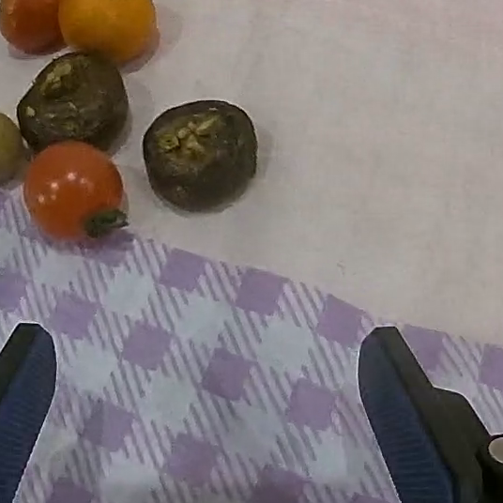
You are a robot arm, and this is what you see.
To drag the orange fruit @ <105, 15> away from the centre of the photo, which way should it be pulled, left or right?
left
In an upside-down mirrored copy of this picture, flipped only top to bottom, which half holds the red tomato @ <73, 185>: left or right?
left
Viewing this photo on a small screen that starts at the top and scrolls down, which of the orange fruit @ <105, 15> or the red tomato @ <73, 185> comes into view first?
the orange fruit
